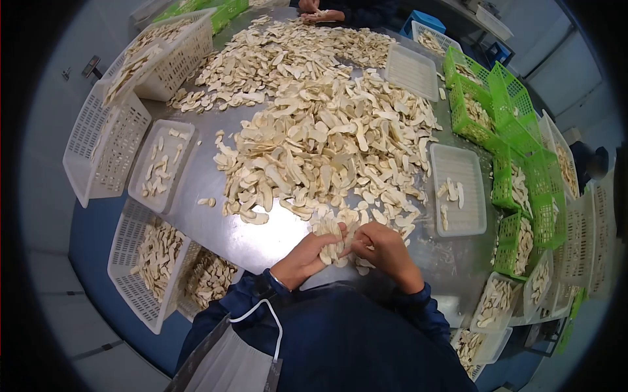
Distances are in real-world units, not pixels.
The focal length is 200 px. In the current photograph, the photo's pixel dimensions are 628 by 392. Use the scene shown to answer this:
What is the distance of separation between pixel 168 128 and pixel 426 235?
2.759 ft

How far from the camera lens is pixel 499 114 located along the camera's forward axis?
460 mm

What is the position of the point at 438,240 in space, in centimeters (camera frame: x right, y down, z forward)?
(31.1, 12.7, 47.4)

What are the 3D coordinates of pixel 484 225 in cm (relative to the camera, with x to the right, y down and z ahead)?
(48.9, 9.8, 46.6)

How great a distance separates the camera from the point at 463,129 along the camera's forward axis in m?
0.528

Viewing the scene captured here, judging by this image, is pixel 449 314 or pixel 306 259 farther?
pixel 449 314

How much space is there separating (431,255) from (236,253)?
1.622 ft

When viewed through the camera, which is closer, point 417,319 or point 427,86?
point 417,319

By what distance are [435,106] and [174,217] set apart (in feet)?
2.947

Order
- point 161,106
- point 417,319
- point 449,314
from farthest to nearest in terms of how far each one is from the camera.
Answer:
point 161,106 → point 449,314 → point 417,319

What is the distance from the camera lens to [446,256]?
1.524 ft

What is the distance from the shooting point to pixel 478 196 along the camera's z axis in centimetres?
50.4

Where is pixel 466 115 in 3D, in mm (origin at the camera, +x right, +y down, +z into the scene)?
(446, -247, 480)

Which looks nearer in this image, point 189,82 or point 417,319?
point 417,319

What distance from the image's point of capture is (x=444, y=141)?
55.0 cm

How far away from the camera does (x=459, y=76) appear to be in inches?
20.23

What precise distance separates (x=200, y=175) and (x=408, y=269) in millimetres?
540

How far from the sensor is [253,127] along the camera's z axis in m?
0.476

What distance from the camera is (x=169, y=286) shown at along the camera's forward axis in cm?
47.6

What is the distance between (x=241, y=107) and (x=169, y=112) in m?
0.301

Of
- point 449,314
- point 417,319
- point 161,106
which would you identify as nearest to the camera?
point 417,319

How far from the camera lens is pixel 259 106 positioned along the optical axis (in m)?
0.521

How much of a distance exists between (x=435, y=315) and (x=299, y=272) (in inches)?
11.44
